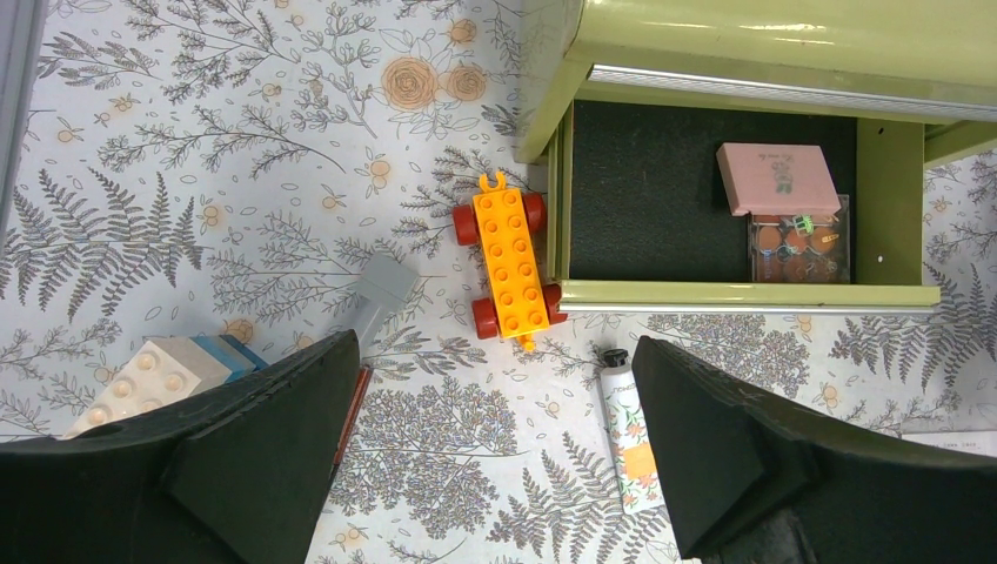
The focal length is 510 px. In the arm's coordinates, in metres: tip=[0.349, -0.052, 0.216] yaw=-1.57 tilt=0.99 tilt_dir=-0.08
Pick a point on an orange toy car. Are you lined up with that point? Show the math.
Orange toy car: at (503, 216)
Going straight down, the gripper lands at: (462, 347)
Error right in the picture: about 0.024 m
Error up in the picture: about 0.084 m
Picture right, in the arm's axes = (cos(yaw), sin(yaw)) = (cos(-1.57), sin(-1.57)) = (0.001, -1.000)
Picture up, in the arm's axes = (-sin(yaw), cos(yaw)) = (1.000, 0.001)
Move = error right * picture right + error up * picture up = 0.024 * (0.001, -1.000) + 0.084 * (1.000, 0.001) = (0.084, -0.024) m
Target = tip + move = (0.349, -0.052) + (0.084, -0.024) = (0.433, -0.076) m
Distance to move = sqrt(0.084^2 + (-0.024)^2) = 0.087 m
Lined up (within 0.02 m)? 0.087 >= 0.02, so no
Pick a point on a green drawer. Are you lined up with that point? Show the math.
Green drawer: at (888, 290)
Going straight down, the gripper lands at: (462, 347)
Error right in the picture: about 0.258 m
Error up in the picture: about 0.034 m
Picture right, in the arm's axes = (cos(yaw), sin(yaw)) = (cos(-1.57), sin(-1.57)) = (0.001, -1.000)
Picture up, in the arm's axes = (-sin(yaw), cos(yaw)) = (1.000, 0.001)
Move = error right * picture right + error up * picture up = 0.258 * (0.001, -1.000) + 0.034 * (1.000, 0.001) = (0.034, -0.258) m
Target = tip + move = (0.349, -0.052) + (0.034, -0.258) = (0.383, -0.310) m
Distance to move = sqrt(0.034^2 + (-0.258)^2) = 0.260 m
Lined up (within 0.02 m)? 0.260 >= 0.02, so no
